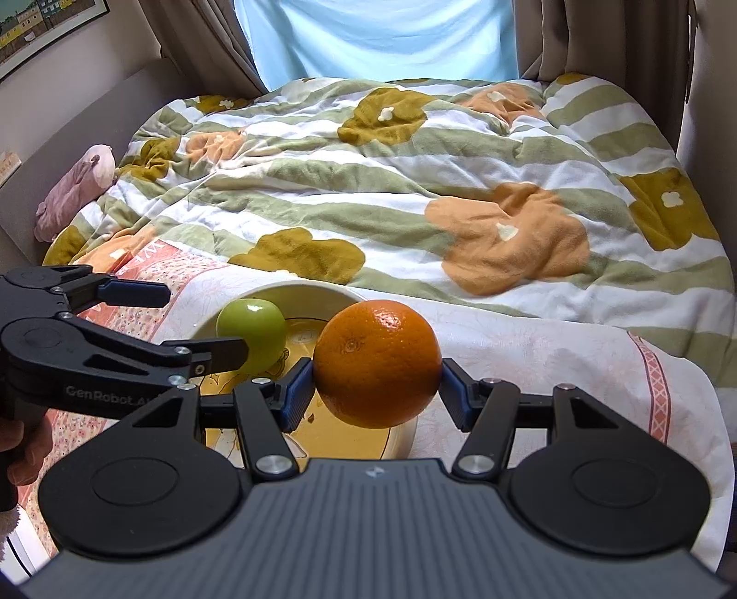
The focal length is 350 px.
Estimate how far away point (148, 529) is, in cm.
3.4
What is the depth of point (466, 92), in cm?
88.3
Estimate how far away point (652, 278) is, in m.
0.401
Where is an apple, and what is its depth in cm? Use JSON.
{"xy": [257, 321], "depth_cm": 23.0}
